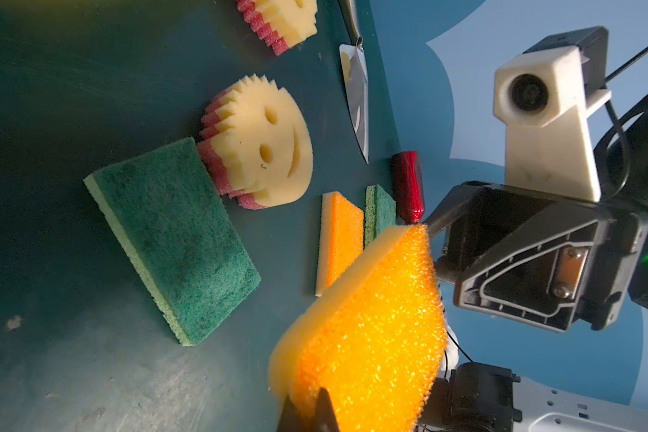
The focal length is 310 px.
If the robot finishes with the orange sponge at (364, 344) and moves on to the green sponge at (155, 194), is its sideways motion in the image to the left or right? Left.
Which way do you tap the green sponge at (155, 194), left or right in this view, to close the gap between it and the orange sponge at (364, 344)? Right.
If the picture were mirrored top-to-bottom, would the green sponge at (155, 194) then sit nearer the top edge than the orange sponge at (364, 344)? No.
